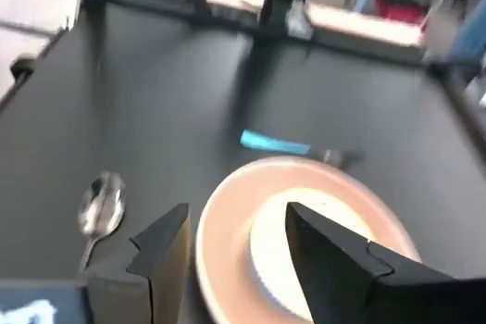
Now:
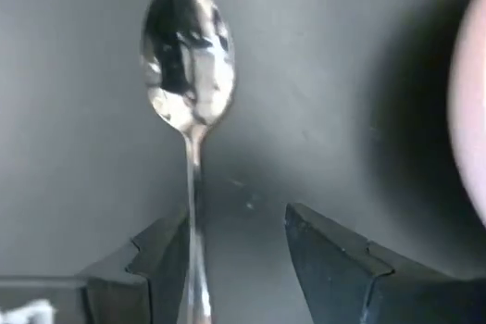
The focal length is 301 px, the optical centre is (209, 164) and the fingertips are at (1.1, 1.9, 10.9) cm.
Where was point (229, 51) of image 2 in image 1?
[122, 202]
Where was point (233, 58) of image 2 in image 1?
[126, 209]
